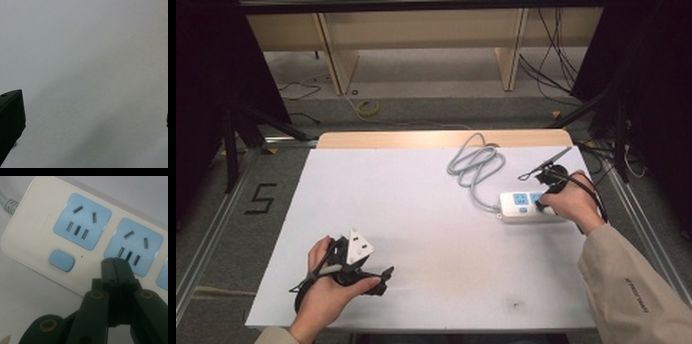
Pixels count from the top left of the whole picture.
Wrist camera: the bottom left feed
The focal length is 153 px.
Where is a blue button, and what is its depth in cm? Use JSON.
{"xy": [61, 260], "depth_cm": 11.0}
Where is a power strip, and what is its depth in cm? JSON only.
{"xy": [57, 221], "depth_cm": 11.2}
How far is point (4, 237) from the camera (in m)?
0.11
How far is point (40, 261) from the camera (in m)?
0.11
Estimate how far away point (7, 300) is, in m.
0.14
